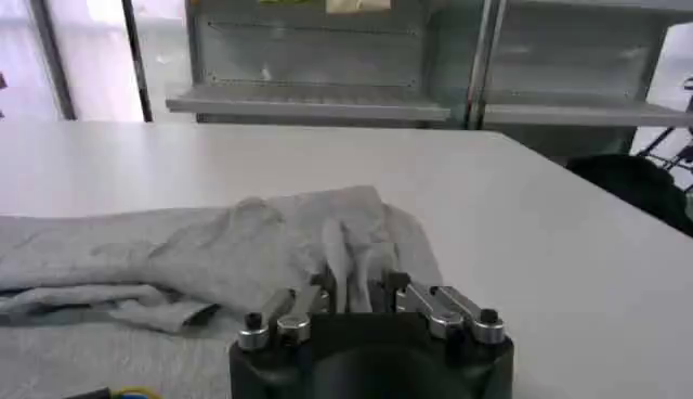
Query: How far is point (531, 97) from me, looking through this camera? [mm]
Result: 1437 mm
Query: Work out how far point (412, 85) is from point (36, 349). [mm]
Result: 1493 mm
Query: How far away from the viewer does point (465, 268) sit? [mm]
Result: 267 mm
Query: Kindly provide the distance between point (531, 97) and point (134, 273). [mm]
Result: 1564 mm
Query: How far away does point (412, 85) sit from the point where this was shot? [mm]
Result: 1494 mm
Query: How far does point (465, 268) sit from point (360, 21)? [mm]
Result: 1351 mm
